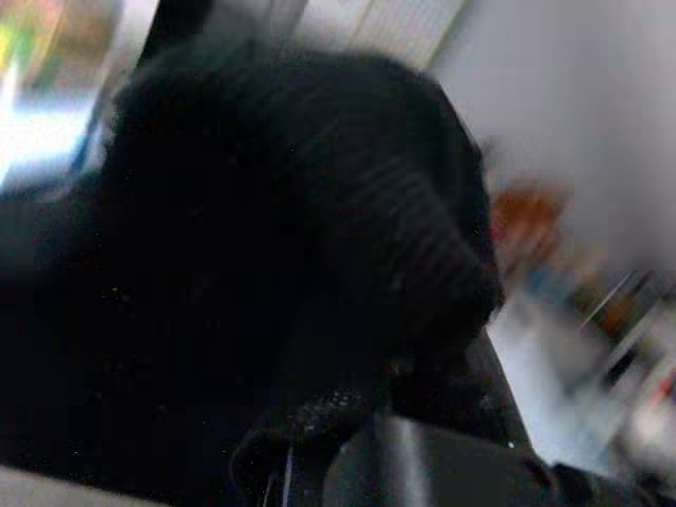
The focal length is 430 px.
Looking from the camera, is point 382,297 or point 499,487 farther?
point 382,297

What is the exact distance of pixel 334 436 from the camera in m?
0.06

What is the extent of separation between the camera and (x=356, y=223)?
0.08 meters

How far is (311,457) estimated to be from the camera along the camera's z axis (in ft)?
0.21

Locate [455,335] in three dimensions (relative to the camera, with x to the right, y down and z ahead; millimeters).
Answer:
(22, 16, 76)

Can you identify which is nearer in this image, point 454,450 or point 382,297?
point 454,450

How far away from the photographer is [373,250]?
77mm

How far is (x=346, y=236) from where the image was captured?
0.08 metres

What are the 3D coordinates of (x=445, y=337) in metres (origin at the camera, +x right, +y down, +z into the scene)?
(0.019, 0.016, 0.075)

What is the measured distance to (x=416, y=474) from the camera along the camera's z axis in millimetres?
49

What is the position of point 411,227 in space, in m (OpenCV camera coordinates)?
(0.013, -0.004, 0.074)

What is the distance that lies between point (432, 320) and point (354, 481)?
1.19 inches

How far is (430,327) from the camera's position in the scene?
74 millimetres

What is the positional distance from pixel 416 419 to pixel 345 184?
0.04 meters

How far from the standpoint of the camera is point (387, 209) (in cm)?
7.6

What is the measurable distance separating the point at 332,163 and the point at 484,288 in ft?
0.12

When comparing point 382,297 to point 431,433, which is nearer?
point 431,433

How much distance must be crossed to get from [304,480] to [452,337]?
3.4 cm

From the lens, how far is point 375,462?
5.1cm
